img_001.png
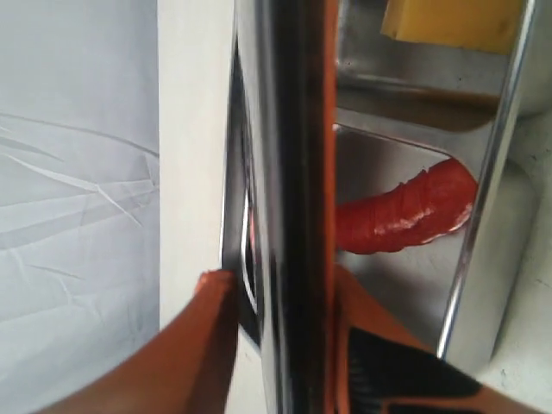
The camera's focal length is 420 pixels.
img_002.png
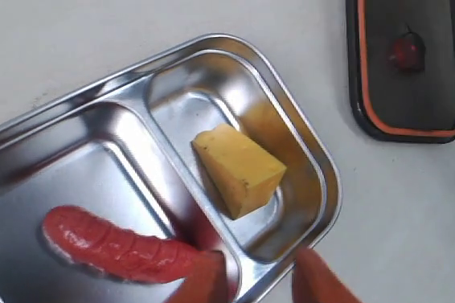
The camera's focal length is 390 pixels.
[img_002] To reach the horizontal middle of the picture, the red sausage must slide right.
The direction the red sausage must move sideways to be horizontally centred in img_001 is left.
